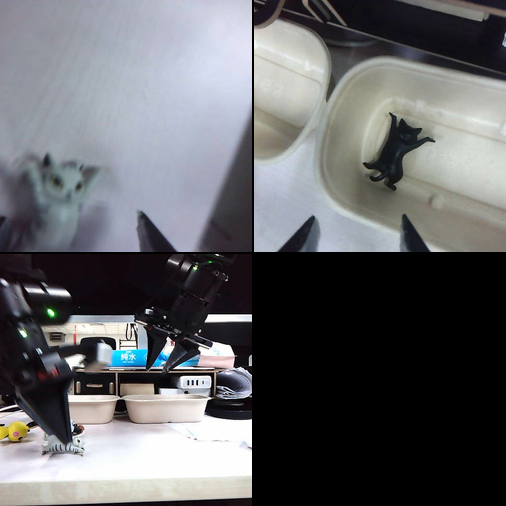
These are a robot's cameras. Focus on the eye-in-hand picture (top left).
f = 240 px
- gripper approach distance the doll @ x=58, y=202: 0.7 cm
